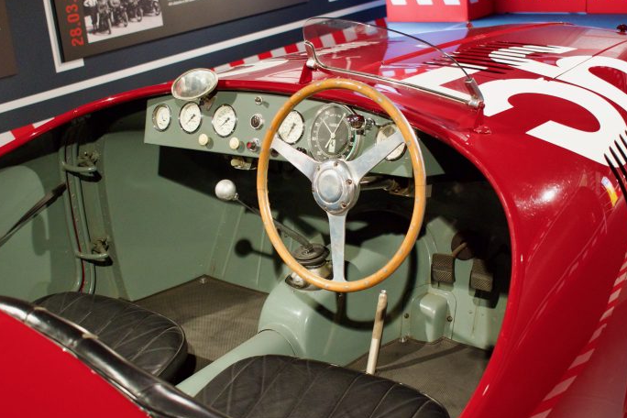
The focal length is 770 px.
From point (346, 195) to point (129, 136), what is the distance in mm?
1335

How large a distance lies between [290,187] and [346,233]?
0.42m

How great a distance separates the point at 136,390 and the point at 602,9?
8.32m

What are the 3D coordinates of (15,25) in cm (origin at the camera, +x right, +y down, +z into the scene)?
(-185, -114, 476)

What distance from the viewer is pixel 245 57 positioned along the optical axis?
6.32 meters

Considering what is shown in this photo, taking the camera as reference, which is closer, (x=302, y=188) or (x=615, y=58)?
(x=615, y=58)

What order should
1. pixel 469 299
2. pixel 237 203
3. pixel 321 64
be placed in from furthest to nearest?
pixel 237 203 > pixel 469 299 > pixel 321 64

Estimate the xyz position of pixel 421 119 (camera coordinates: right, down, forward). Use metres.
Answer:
(0.29, -0.24, 2.09)

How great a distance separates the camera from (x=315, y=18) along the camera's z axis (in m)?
2.55

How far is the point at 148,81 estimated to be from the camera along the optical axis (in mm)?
5648

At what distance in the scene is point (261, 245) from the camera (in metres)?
3.42

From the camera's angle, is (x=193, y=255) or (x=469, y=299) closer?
(x=469, y=299)

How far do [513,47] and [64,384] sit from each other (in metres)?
2.25

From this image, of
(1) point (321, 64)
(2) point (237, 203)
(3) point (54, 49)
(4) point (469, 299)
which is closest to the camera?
(1) point (321, 64)

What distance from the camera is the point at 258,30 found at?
6.38 meters

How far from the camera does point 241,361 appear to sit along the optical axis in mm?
2302

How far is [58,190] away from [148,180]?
388 mm

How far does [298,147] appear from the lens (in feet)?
7.74

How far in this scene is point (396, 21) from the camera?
9.71 m

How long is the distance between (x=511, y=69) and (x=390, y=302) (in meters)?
0.95

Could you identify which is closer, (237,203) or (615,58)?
(615,58)

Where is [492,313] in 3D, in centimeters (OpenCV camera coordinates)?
(66, 38, 284)

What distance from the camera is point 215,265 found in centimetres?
349
